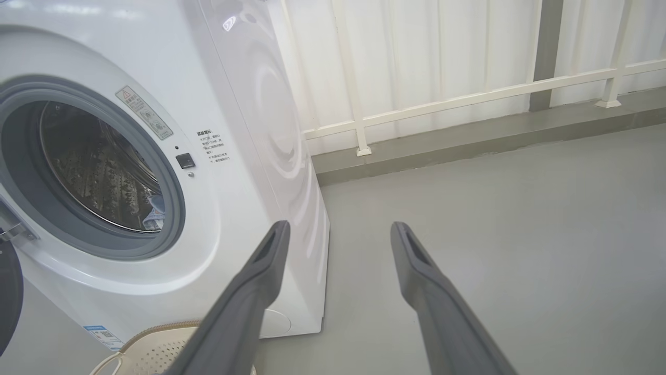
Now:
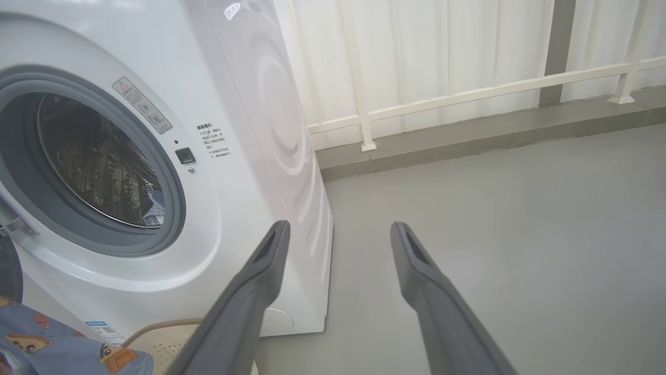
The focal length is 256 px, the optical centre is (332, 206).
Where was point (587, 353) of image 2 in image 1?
[577, 349]
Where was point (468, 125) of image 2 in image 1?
[460, 130]
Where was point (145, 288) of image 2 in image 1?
[144, 291]
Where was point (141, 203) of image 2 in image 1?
[139, 209]
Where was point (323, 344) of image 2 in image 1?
[321, 344]
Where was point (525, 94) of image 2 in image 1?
[516, 98]
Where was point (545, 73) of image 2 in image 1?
[534, 78]
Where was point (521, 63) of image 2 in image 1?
[511, 69]
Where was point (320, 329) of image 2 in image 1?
[317, 330]
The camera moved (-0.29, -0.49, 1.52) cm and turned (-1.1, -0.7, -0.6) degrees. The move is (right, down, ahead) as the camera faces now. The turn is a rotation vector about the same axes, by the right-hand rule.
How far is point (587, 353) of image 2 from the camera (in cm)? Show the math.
In image 1: (577, 349)
Lens distortion: too large to triangulate
Estimated depth ~ 43.5 cm
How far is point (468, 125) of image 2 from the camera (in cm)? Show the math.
In image 1: (460, 130)
Lens distortion: small
Corrected for the turn = (460, 130) rotated by (1.1, 0.7, 0.6) degrees = (466, 126)
Parallax in x = 466 - 468 = -2 px, too small to triangulate
Estimated depth ~ 125.5 cm
